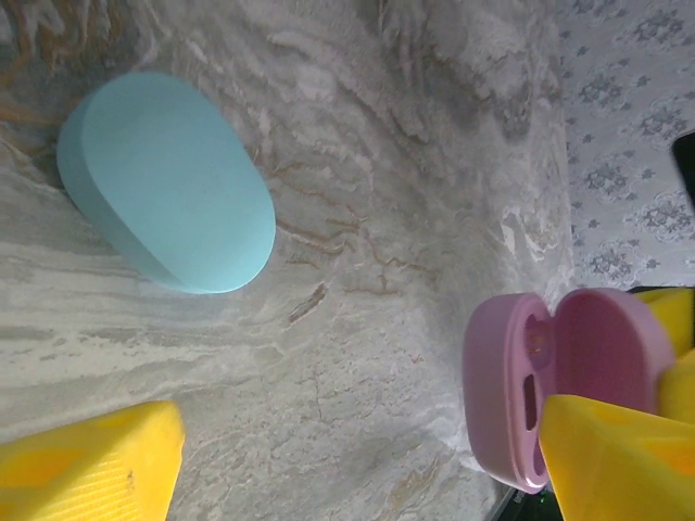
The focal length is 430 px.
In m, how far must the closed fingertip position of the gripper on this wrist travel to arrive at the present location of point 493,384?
0.043

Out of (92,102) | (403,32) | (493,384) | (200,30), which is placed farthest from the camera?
(403,32)

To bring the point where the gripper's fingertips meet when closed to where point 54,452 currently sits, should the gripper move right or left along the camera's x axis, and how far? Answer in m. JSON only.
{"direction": "left", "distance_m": 0.051}

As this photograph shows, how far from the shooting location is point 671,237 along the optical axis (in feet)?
1.703

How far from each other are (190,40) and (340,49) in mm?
78

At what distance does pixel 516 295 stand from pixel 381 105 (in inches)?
5.18

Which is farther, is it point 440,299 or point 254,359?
point 440,299

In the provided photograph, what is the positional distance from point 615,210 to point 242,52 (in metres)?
0.557

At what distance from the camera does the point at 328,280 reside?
0.596ft

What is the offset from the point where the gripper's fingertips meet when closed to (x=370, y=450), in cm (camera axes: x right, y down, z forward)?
(0.7, 5.5, 10.9)

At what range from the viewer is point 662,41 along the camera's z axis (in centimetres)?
50.2

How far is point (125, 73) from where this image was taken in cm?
11.9

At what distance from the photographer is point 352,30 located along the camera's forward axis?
19.9cm

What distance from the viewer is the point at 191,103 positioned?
107 mm

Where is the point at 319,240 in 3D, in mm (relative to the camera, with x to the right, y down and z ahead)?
(-14, -9, 179)

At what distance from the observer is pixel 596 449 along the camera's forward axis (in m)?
0.072

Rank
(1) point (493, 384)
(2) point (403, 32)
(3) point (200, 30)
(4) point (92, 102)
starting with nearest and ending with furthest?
1. (4) point (92, 102)
2. (1) point (493, 384)
3. (3) point (200, 30)
4. (2) point (403, 32)

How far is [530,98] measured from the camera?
1.356 feet

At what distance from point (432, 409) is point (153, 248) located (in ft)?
0.646

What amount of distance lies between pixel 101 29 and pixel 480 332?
13.4 centimetres

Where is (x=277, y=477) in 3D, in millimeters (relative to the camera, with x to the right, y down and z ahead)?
(-28, 80, 157)

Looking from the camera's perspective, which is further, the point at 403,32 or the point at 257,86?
the point at 403,32

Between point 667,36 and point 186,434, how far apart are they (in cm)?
64.7

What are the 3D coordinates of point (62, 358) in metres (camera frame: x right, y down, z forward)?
(-0.073, 0.024, 0.105)

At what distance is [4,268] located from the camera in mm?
97

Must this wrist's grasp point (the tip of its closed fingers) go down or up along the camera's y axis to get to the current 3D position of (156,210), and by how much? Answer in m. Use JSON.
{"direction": "up", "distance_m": 0.047}
